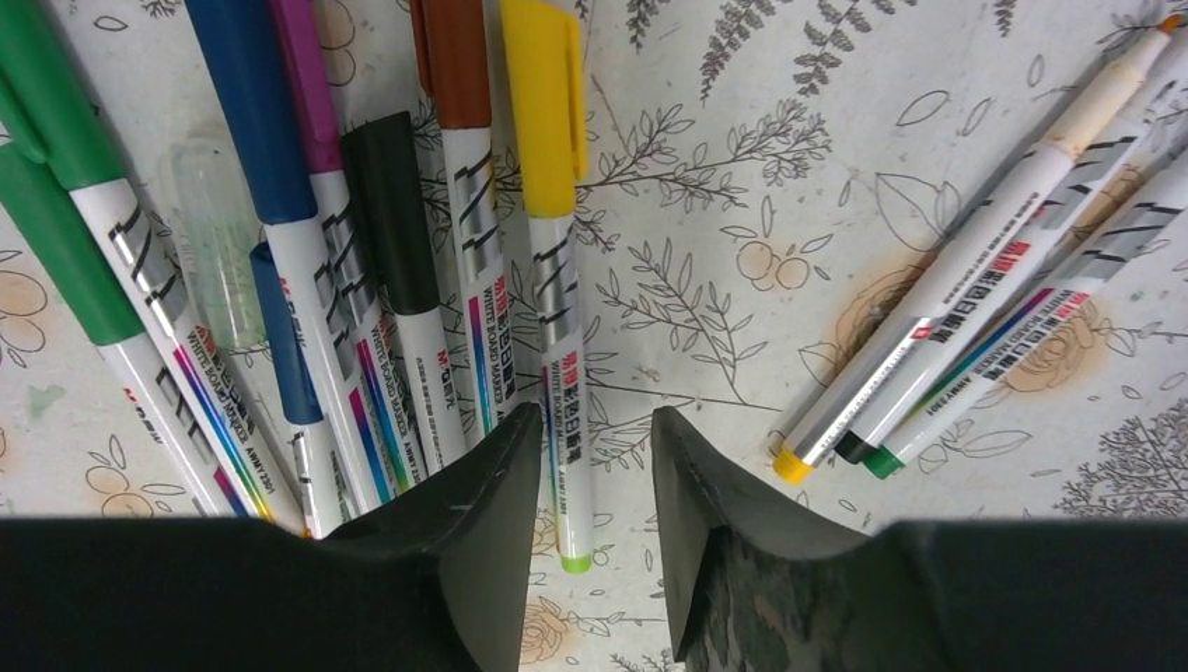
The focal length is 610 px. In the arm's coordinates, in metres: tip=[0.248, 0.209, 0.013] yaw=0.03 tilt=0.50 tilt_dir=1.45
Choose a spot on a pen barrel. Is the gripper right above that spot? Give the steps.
Pen barrel: pixel (468, 143)
Spot straight below the gripper: (594, 401)
Error right in the picture ≈ -0.025 m
Error up in the picture ≈ 0.066 m
Picture right, in the arm's axes = (cos(yaw), sin(yaw)) = (cos(0.03), sin(0.03)) = (1.000, 0.030)
Picture up, in the arm's axes = (-sin(yaw), cos(yaw)) = (-0.030, 1.000)
Move = error right × picture right + error up × picture up = -0.025 × (1.000, 0.030) + 0.066 × (-0.030, 1.000) = (-0.027, 0.065) m
New position = tip + move = (0.248, 0.209) + (-0.027, 0.065) = (0.221, 0.274) m
Distance to move = √((-0.027)² + 0.065²) = 0.070 m
Lined up (within 0.02 m)? 0.070 ≥ 0.02, so no
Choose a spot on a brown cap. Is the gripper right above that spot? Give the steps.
Brown cap: pixel (468, 83)
Spot straight below the gripper: (594, 401)
Error right in the picture ≈ -0.024 m
Error up in the picture ≈ 0.077 m
Picture right, in the arm's axes = (cos(yaw), sin(yaw)) = (cos(0.03), sin(0.03)) = (1.000, 0.030)
Picture up, in the arm's axes = (-sin(yaw), cos(yaw)) = (-0.030, 1.000)
Move = error right × picture right + error up × picture up = -0.024 × (1.000, 0.030) + 0.077 × (-0.030, 1.000) = (-0.026, 0.076) m
New position = tip + move = (0.248, 0.209) + (-0.026, 0.076) = (0.222, 0.285) m
Distance to move = √((-0.026)² + 0.076²) = 0.080 m
Lined up (within 0.02 m)? 0.080 ≥ 0.02, so no
